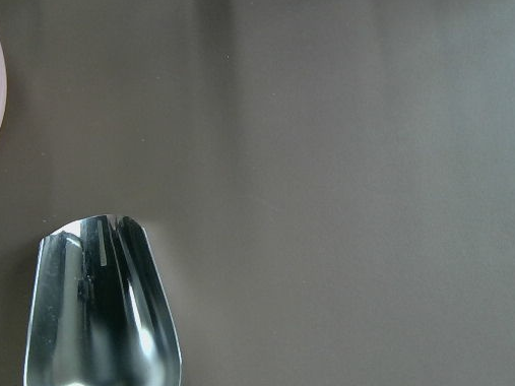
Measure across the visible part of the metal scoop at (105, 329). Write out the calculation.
True size ≈ 9.2 cm
Edge pixels: (28, 329), (174, 329)
Size in the image = 174 − 28 = 146 px
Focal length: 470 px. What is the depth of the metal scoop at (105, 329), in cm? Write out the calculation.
Distance from the camera = focal length × true size / size in the image = 470 × 9.2 / 146 = 29.6 cm
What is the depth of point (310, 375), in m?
0.319
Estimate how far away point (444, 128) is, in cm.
32.3
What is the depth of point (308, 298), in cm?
32.1
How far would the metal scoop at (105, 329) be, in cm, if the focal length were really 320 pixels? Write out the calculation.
Distance from the camera = focal length × true size / size in the image = 320 × 9.2 / 146 = 20.2 cm
